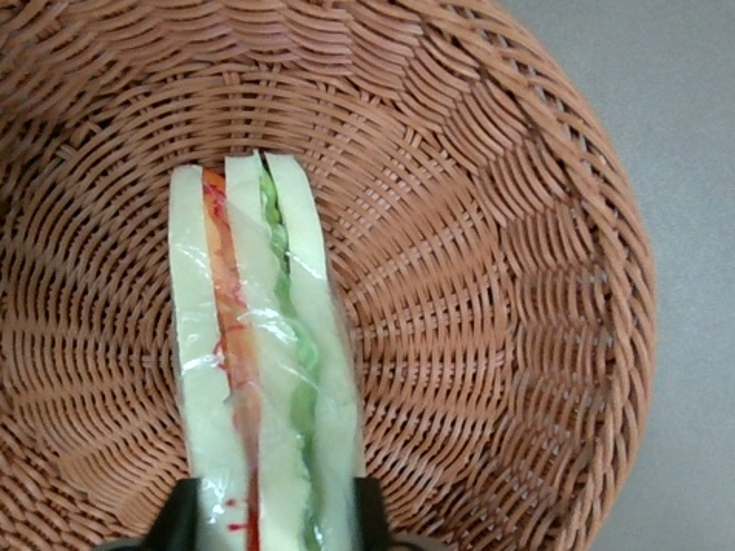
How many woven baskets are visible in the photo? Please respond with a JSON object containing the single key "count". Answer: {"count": 1}
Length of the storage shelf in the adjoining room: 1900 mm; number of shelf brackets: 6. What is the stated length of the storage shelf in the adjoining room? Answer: The stated length of the storage shelf is 1900 mm.
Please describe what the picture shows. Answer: The picture shows a clear-wrapped sandwich with pale bread and layers of orange-red and green filling, positioned over a round, reddish-brown wicker basket on a grey surface, with dark gripper tips at the bottom edge.
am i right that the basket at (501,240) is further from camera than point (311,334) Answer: Yes.
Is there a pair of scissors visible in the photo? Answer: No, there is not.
